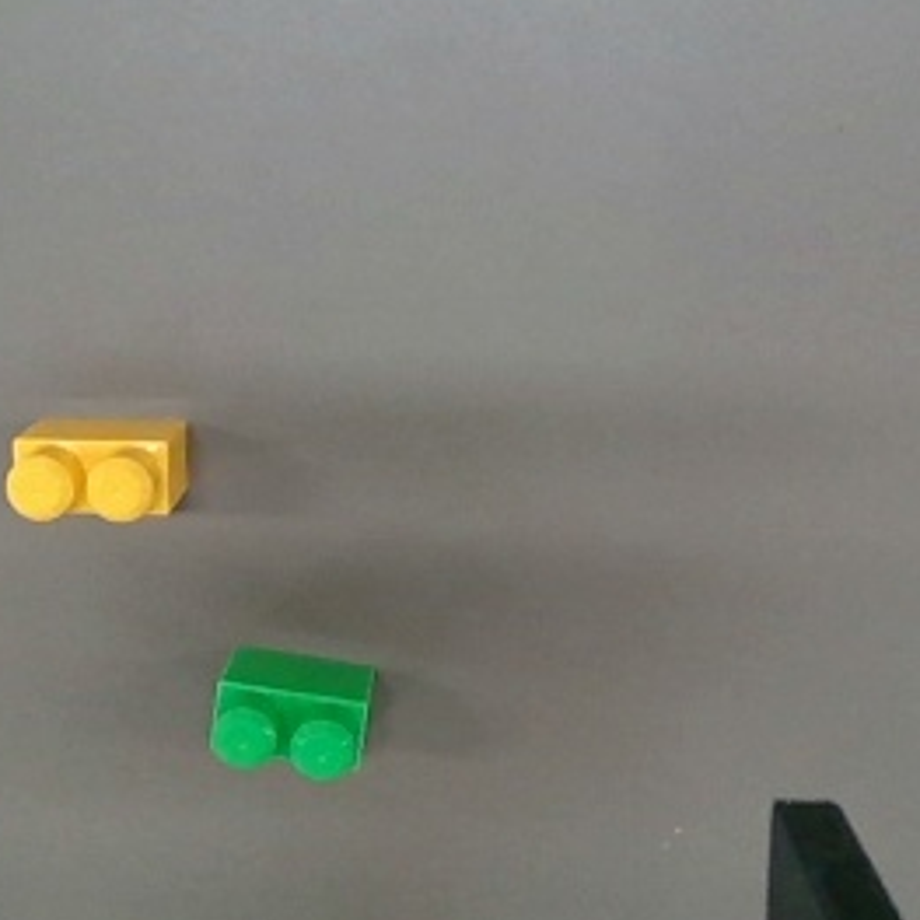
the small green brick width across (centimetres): 6.0
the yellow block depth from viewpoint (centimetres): 52.9
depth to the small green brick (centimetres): 55.0
